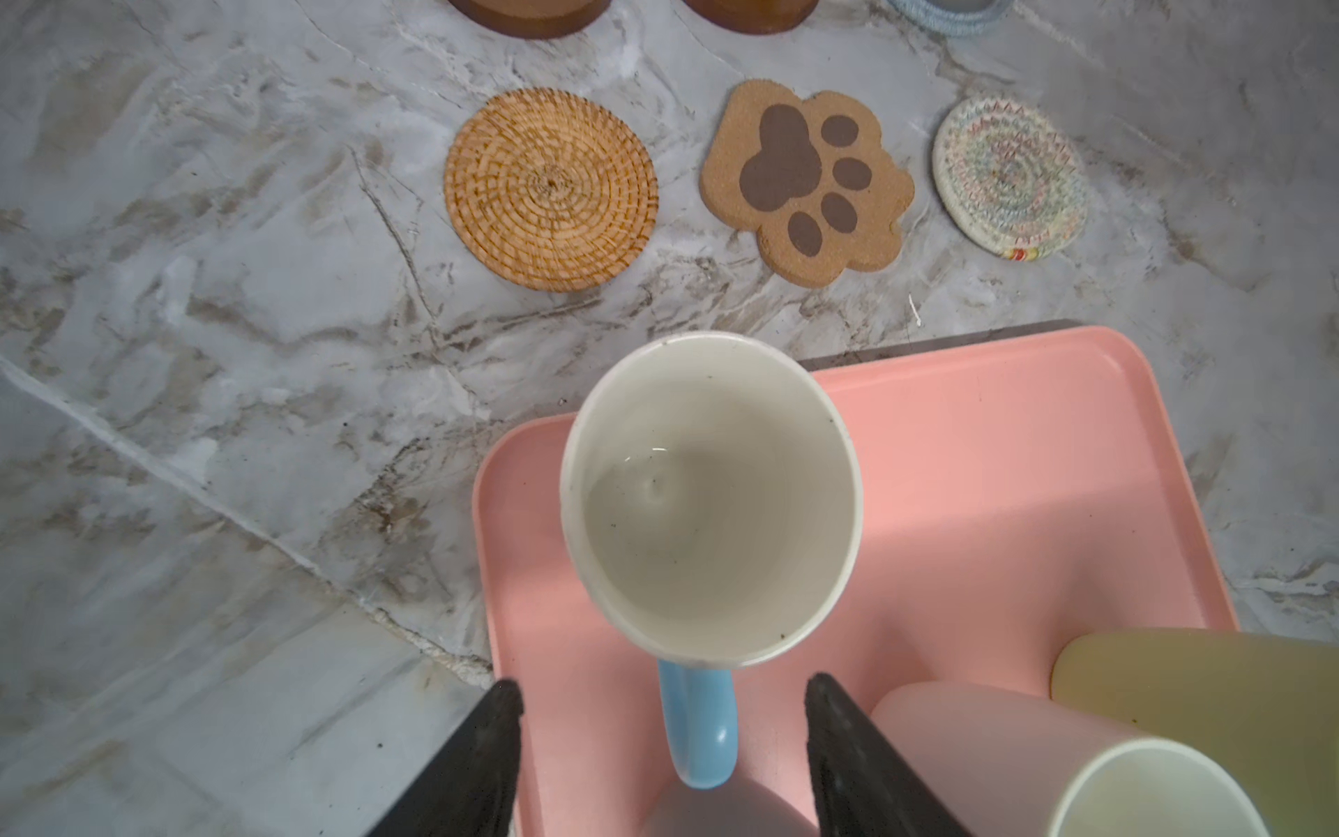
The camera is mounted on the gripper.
Q: Hey, how wide's the paw coaster at (802, 178)?
A: 12 cm
Q: Depth-wise, the paw coaster at (802, 178) or the light blue cup at (713, 396): which comes first?
A: the light blue cup
Q: I need the actual distance from the light blue cup at (713, 396) to the paw coaster at (802, 178), not the on-screen one.
A: 17 cm
